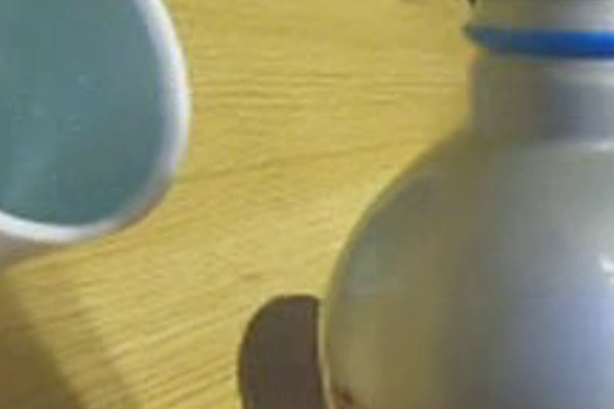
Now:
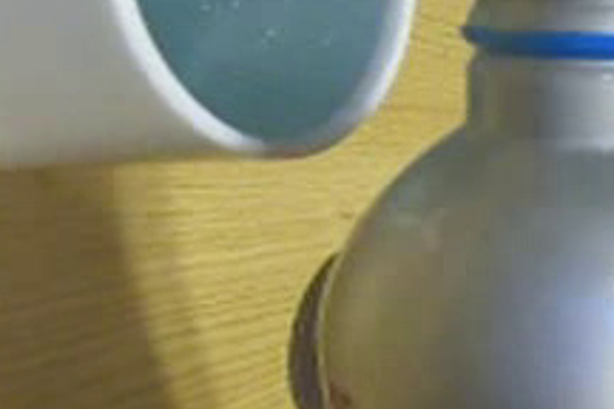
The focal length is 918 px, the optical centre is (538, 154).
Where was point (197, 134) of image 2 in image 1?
[22, 241]
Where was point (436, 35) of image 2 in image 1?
[267, 90]
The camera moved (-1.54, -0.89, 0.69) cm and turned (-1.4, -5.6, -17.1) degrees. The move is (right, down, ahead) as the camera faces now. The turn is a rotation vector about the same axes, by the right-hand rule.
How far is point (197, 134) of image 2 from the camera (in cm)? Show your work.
In image 1: (22, 241)
Lens distortion: too large to triangulate
Estimated depth ≈ 12.6 cm
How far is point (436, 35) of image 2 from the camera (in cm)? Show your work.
In image 1: (267, 90)
Lens distortion: too large to triangulate
Estimated depth ≈ 42.1 cm
